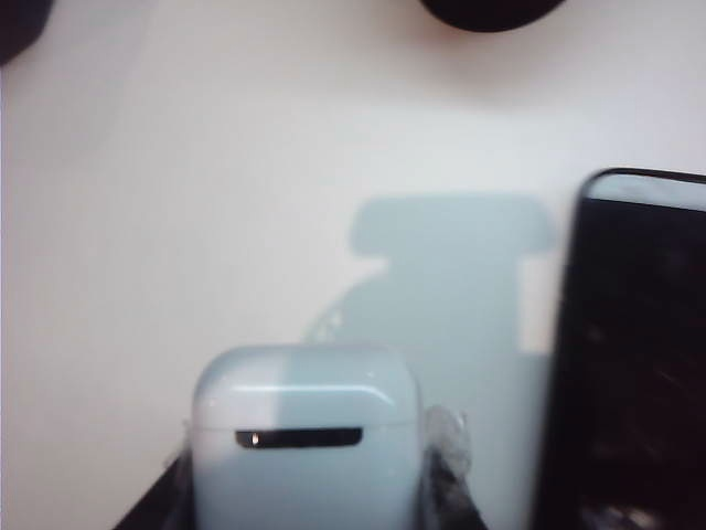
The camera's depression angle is 69°.
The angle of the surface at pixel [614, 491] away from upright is 90°.
